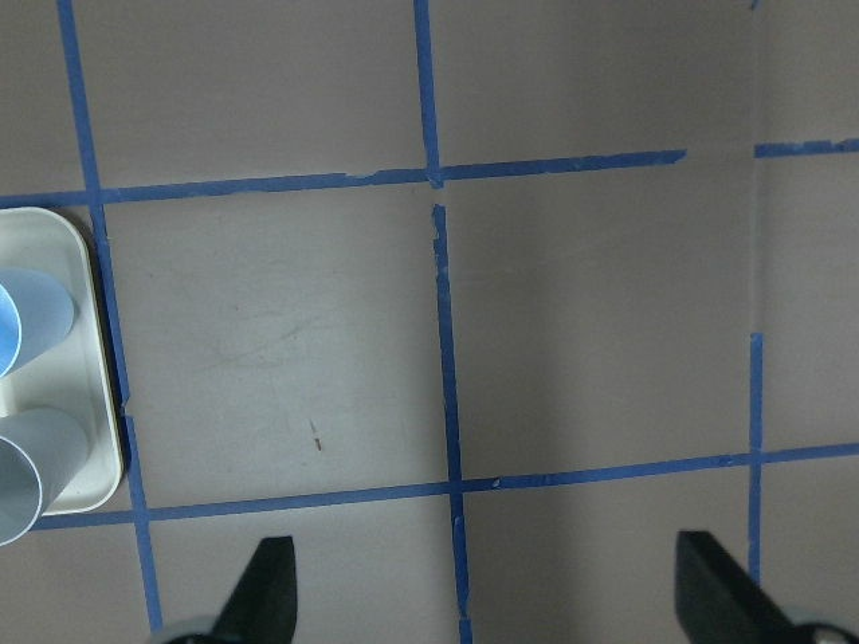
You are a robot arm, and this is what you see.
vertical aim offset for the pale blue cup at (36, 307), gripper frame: 4 centimeters up.
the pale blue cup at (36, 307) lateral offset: 26 centimeters left.
